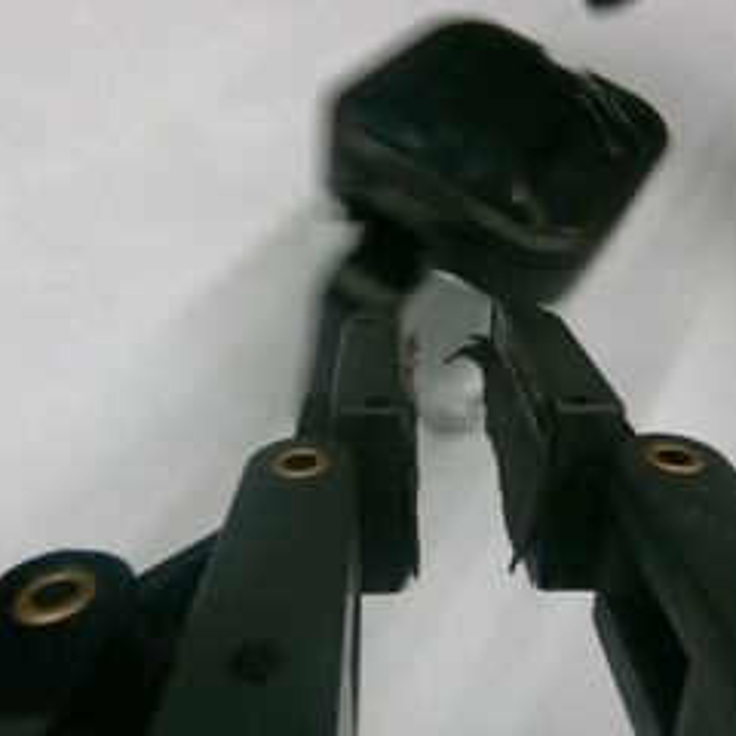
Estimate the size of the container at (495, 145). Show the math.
Actual span ≈ 6.8 cm
Edge pixels: (368, 71), (610, 227)
Span in pixels = √((610 - 368)² + (227 - 71)²) = 288 px
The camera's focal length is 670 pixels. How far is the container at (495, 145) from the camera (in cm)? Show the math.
Distance from the camera = focal length × actual span / span in pixels = 670 × 6.8 / 288 = 15.8 cm
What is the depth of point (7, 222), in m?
0.231
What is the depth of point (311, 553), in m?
0.062
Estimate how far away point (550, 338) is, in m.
0.098
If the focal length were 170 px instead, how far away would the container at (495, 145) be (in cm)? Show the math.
Distance from the camera = focal length × actual span / span in pixels = 170 × 6.8 / 288 = 4.0 cm
